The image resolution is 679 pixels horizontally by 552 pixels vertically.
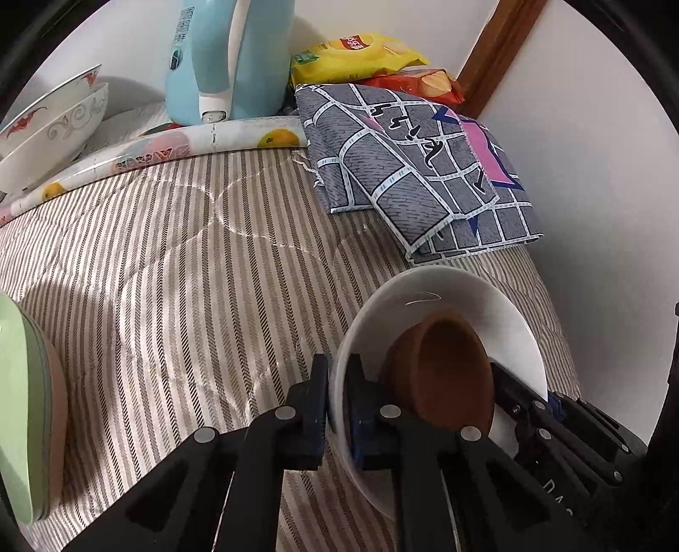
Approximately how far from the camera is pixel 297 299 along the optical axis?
0.158 m

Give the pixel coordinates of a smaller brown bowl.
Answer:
(446, 374)

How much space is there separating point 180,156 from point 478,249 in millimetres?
298

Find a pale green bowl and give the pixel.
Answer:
(21, 408)

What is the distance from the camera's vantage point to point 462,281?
0.125 meters

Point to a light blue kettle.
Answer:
[229, 60]

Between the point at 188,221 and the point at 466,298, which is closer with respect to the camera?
the point at 466,298

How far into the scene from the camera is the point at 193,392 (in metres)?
0.118

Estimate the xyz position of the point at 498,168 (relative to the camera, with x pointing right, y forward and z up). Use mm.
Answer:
(195, 240, 152)

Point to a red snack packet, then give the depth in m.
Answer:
[429,83], 0.213 m

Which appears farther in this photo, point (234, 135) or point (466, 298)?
point (234, 135)

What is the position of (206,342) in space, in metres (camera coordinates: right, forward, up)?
(-0.072, 0.132, -0.027)

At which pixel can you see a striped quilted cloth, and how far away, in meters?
[191, 263], 0.150 meters

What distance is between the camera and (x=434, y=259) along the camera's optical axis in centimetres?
20.1

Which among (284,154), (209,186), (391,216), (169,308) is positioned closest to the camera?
(169,308)

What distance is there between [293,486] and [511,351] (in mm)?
143

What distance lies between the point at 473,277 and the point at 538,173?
0.383 m

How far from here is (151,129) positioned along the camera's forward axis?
0.201 metres

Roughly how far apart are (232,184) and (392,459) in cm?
21.2

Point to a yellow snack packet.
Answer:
(357, 55)

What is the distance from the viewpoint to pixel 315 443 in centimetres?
6.7

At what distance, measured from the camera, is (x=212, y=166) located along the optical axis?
19.1cm

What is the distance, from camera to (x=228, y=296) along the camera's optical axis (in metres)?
0.147
